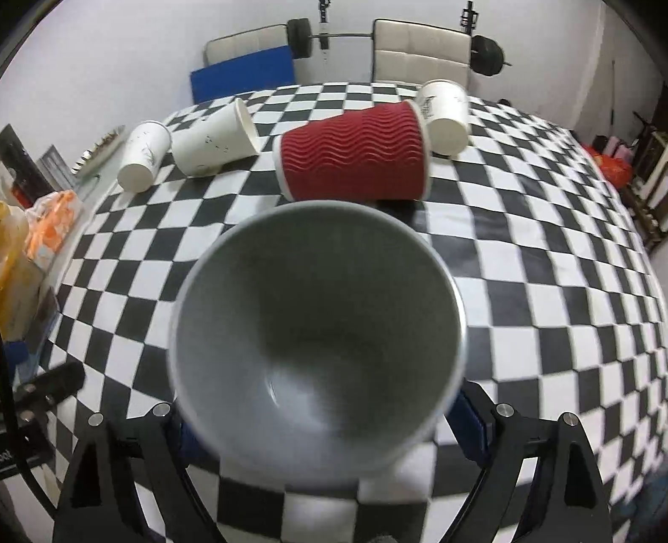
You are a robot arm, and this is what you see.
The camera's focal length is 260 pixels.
Prompt: camera to the grey mug near [317, 348] distance pls
I need it in centimeters. A rough figure will do.
Response: 12cm.

Prompt: So how far away from us is the spot at pixel [339, 333] in this picture, in centimeters? A rough figure will do.
Response: 12cm.

Prompt: Is the spot at pixel [338, 361] or the spot at pixel [155, 153] the nearer one?
Response: The spot at pixel [338, 361].

Prompt: Check: the spot at pixel [428, 170] nearer than 20cm to camera?
Response: Yes.

Prompt: By how much does the camera's distance to the spot at pixel [476, 181] exceed its distance to the spot at pixel [478, 297], in centimeters? A rough figure will do.
Response: 7cm.

Prompt: What distance separates the spot at pixel [476, 181] from the grey mug near [317, 348], in centimeters? A rough figure will do.
Response: 24cm.

Prompt: distance the spot at pixel [174, 438] and the spot at pixel [155, 153]
I need it in centimeters. A rough figure will do.
Response: 34cm.

Prompt: What depth would a depth sensor at the camera report for the spot at pixel [174, 438], in centimeters? A rough figure will do.
Response: 6cm.

